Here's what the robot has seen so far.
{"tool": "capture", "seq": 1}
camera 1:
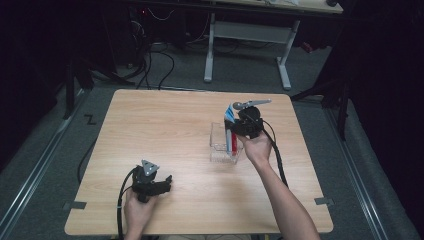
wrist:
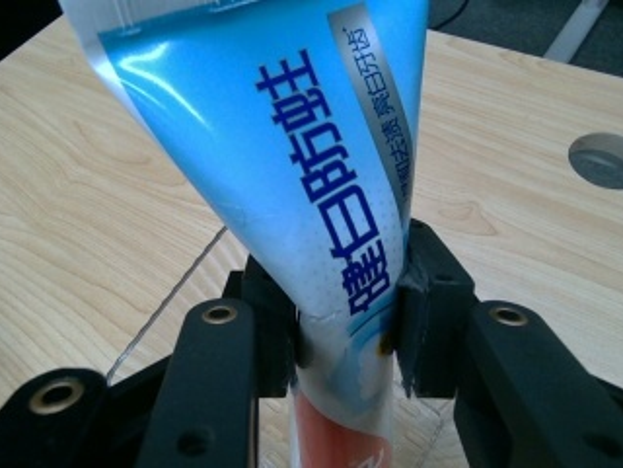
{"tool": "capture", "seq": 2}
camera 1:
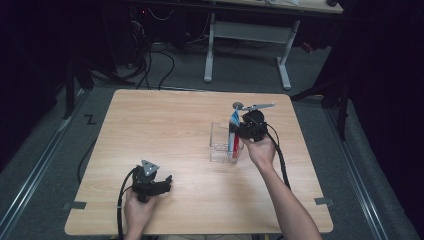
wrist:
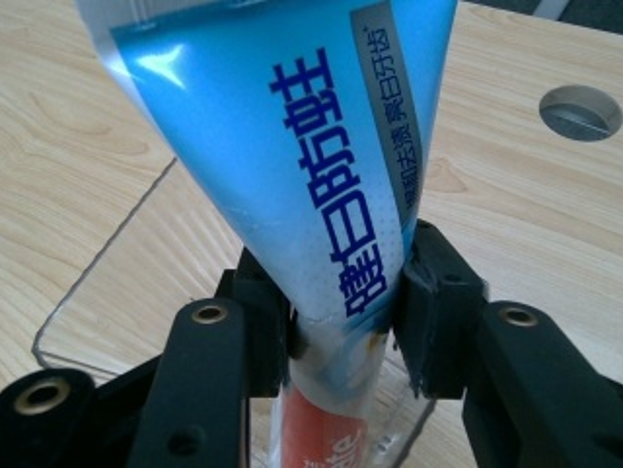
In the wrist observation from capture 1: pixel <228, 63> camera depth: 6.0cm
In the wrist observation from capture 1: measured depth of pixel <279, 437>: 22.2cm
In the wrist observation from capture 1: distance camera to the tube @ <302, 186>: 6.9cm
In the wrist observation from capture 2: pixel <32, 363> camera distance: 23.8cm
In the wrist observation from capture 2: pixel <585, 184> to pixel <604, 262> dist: 5.1cm
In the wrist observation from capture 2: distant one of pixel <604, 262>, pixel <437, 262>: pixel <604, 262>
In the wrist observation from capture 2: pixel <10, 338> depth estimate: 24.7cm
